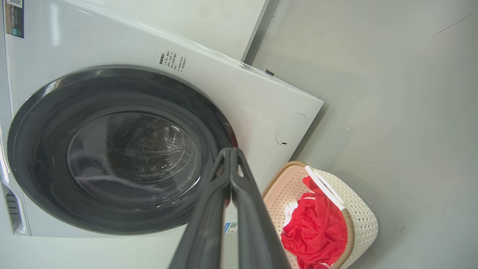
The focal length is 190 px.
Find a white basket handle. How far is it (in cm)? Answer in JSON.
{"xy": [331, 193], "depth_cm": 33.8}
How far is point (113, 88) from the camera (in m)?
0.35
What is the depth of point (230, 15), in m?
0.87
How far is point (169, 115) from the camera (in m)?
0.43
